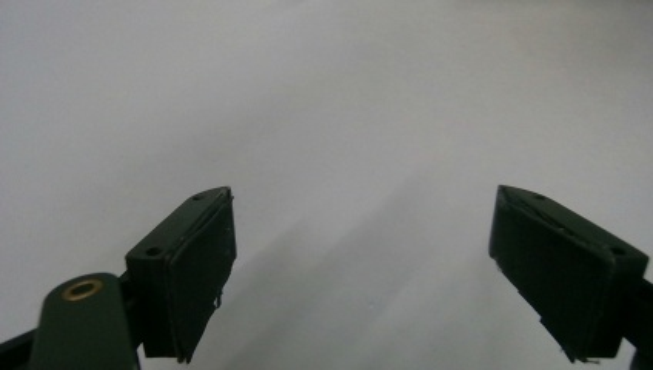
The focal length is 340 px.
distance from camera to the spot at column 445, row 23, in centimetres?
19.9 cm

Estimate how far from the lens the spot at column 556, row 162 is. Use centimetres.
15.3 cm

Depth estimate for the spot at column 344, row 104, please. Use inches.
6.5 in

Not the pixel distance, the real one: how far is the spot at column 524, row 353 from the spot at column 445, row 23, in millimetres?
176 mm

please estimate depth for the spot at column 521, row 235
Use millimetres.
82 mm

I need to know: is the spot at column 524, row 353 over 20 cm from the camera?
no

